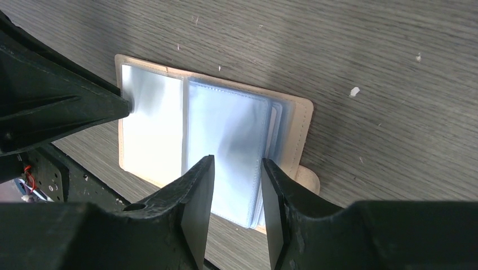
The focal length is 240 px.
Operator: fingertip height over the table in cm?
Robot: 1.9 cm.
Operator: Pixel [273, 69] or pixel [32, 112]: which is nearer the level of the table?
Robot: Pixel [273, 69].
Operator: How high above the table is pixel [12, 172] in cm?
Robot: 3.0 cm.
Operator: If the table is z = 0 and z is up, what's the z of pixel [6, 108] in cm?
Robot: 7.6 cm.
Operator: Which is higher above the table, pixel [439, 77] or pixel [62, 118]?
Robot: Pixel [62, 118].
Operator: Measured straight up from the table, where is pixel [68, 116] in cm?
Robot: 4.9 cm.
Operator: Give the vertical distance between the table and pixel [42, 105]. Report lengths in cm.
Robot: 6.2 cm.
